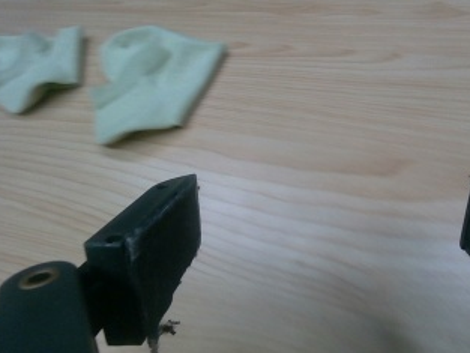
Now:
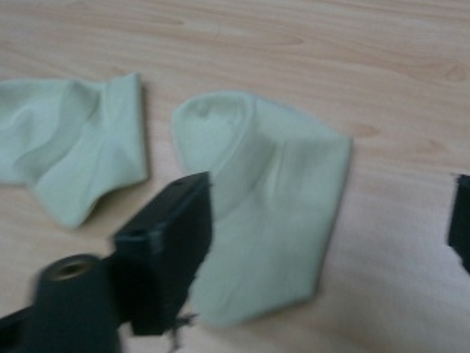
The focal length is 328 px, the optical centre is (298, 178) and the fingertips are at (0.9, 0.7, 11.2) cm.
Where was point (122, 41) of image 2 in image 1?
[75, 16]
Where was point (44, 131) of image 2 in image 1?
[6, 65]
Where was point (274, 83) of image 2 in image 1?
[179, 25]
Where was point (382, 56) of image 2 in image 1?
[261, 5]
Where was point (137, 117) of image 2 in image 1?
[77, 52]
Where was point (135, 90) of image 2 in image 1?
[77, 37]
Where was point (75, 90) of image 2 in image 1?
[32, 38]
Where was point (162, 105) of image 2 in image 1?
[98, 47]
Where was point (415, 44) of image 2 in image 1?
out of view
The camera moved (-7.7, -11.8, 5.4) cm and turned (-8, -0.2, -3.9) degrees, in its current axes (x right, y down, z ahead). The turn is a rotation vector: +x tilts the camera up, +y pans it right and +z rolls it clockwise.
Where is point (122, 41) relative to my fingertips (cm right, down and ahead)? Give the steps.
Match in image 1: (75, 16)
Lens distortion: small
Without the rotation = (75, 16) rotated by (8, 0.2, 3.9) degrees = (71, -62)
Shift in y = -62 - 41 = -103 px
Pixels from centre = -62 - 178 = -240 px
Depth = (focal length * move down - pixels from centre * move ahead) / shift = (328 * (-11.8) - (-240) * 5.4) / (-103) = (-3870.4 - (-1296)) / (-103) = -2574.4 / (-103) = 25.0 cm
Right of the camera ~ -13.6 cm
Down from the camera ~ -10.6 cm
From the fingertips = (right, down, depth) - fingertips = (-13.6, -10.6, 25.0) - (0.9, 0.7, 11.2) = (-14.5, -11.3, 13.8) cm
Between the fingers? no
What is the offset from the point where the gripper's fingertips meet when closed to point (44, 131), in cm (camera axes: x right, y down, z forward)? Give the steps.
Match in image 1: (6, 65)
Lens distortion: small
Without the rotation = (6, 65) rotated by (8, 0.2, 3.9) degrees = (-1, -10)
Shift in y = -10 - 131 = -141 px
Pixels from centre = -10 - 178 = -188 px
Depth = (focal length * move down - pixels from centre * move ahead) / shift = (328 * (-11.8) - (-188) * 5.4) / (-141) = (-3870.4 - (-1015.2)) / (-141) = -2855.2 / (-141) = 20.2 cm
Right of the camera ~ -15.8 cm
Down from the camera ~ -2.9 cm
From the fingertips = (right, down, depth) - fingertips = (-15.8, -2.9, 20.2) - (0.9, 0.7, 11.2) = (-16.7, -3.6, 9.0) cm
Between the fingers? no
